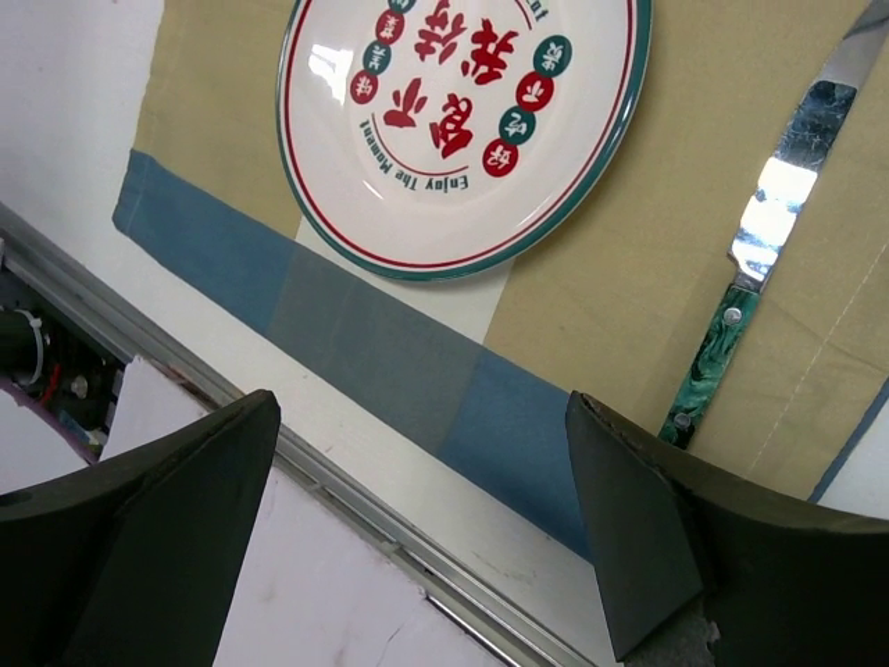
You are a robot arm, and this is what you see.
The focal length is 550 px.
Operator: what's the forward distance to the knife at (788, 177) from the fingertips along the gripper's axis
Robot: Still 97 millimeters.
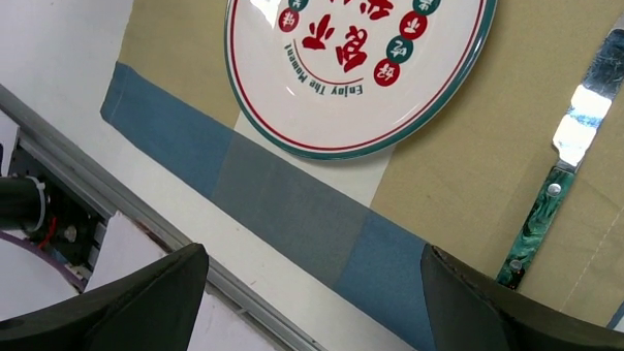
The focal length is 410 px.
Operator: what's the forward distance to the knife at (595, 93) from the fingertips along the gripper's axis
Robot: Still 98 millimeters.
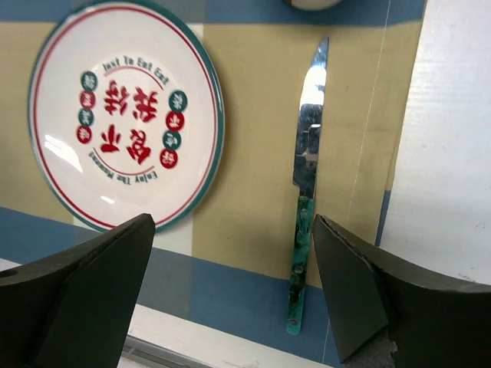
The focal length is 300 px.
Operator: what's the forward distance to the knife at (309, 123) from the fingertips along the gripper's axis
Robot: Still 98 millimeters.
